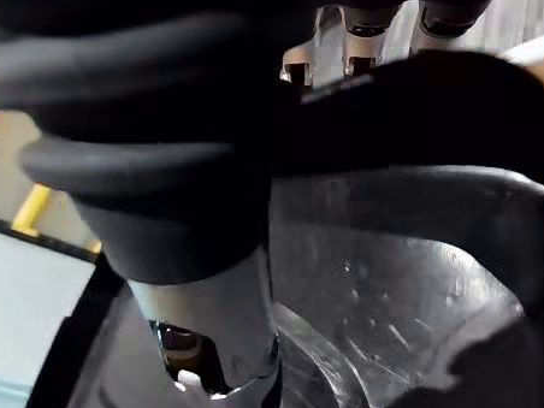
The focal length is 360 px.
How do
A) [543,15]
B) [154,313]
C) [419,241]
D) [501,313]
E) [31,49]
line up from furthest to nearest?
[543,15], [419,241], [501,313], [154,313], [31,49]

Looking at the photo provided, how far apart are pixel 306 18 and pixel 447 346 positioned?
0.12m

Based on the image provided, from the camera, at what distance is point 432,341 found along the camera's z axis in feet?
0.44

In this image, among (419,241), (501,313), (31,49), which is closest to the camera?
(31,49)

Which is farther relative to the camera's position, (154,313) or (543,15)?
(543,15)

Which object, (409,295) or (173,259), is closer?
(173,259)

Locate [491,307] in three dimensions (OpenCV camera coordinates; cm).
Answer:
(7.9, 3.7, 12.5)

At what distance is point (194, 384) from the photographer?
81 millimetres

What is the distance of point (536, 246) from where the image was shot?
0.12 metres

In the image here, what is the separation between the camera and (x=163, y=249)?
0.206 ft

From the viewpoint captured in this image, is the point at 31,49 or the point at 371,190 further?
the point at 371,190

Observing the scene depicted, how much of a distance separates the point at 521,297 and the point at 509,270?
1.0cm

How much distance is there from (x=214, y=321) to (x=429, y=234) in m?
0.11

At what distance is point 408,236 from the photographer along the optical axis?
152mm

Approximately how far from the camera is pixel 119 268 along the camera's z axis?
70 millimetres

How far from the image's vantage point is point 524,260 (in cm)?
12.2

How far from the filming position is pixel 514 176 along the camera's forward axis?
0.13m

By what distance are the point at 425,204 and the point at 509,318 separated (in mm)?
52

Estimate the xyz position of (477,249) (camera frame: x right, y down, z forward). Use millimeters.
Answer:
(79, 18, 135)

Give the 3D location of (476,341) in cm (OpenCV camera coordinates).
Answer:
(7.2, 4.8, 12.4)

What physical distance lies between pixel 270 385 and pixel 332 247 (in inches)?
3.42

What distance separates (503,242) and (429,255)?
0.091ft

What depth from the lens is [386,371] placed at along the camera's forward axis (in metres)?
0.14
